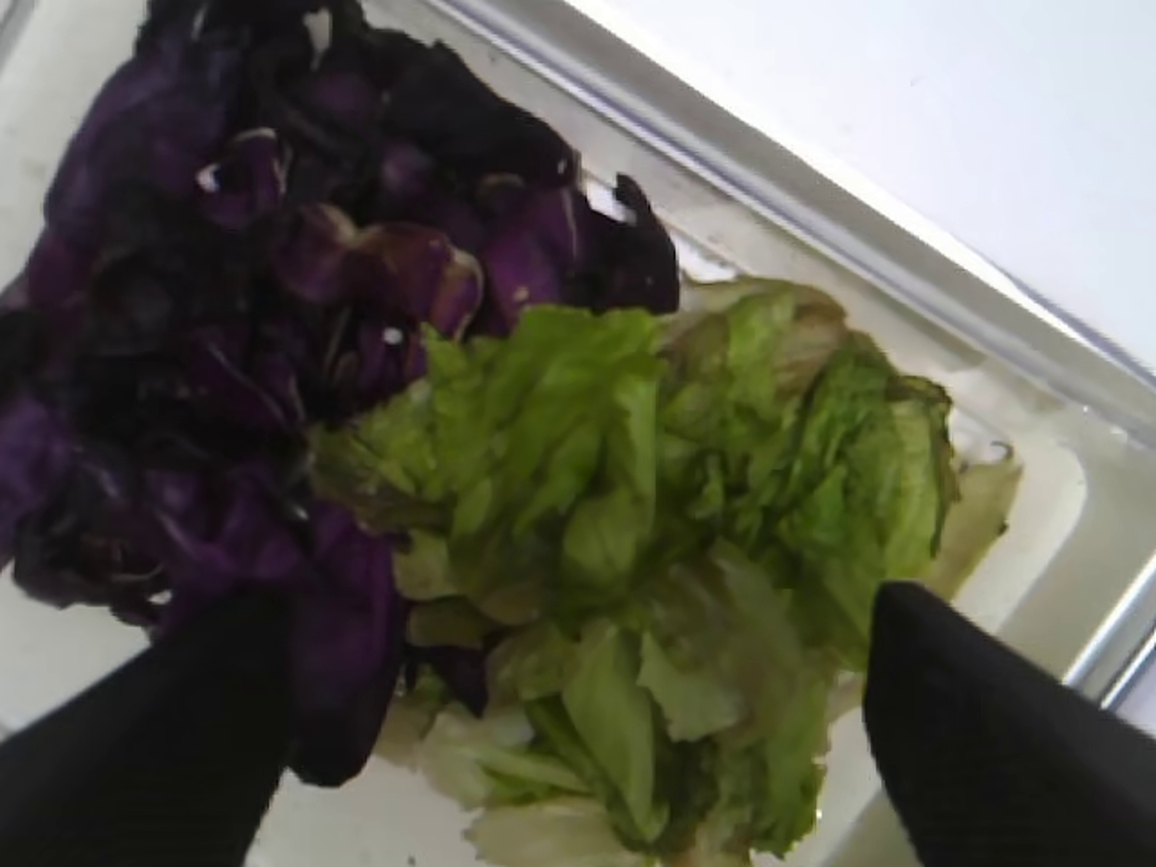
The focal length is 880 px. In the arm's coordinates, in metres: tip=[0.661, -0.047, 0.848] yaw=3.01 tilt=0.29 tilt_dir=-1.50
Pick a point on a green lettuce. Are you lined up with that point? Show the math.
Green lettuce: pixel (607, 488)
Spot straight below the gripper: (589, 590)
Offset right in the image ≈ 0.003 m
Offset up in the image ≈ 0.018 m
Image right, in the arm's axes = (cos(yaw), sin(yaw)) = (cos(3.01), sin(3.01)) = (-0.991, 0.131)
Image up, in the arm's axes = (-sin(yaw), cos(yaw)) = (-0.131, -0.991)
Move = offset right × image right + offset up × image up = 0.003 × (-0.991, 0.131) + 0.018 × (-0.131, -0.991) = (-0.005, -0.017) m
Target = tip + move = (0.661, -0.047) + (-0.005, -0.017) = (0.656, -0.064) m
Distance to move = √((-0.005)² + (-0.017)²) = 0.018 m
Lined up (within 0.02 m)? 0.018 < 0.02, so yes
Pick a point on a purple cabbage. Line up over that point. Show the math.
Purple cabbage: pixel (235, 273)
Spot straight below the gripper: (589, 590)
Offset right in the image ≈ -0.063 m
Offset up in the image ≈ 0.051 m
Image right, in the arm's axes = (cos(yaw), sin(yaw)) = (cos(3.01), sin(3.01)) = (-0.991, 0.131)
Image up, in the arm's axes = (-sin(yaw), cos(yaw)) = (-0.131, -0.991)
Move = offset right × image right + offset up × image up = -0.063 × (-0.991, 0.131) + 0.051 × (-0.131, -0.991) = (0.056, -0.059) m
Target = tip + move = (0.661, -0.047) + (0.056, -0.059) = (0.717, -0.106) m
Distance to move = √(0.056² + (-0.059)²) = 0.081 m
Already lined up (within 0.02 m)? 0.081 ≥ 0.02, so no
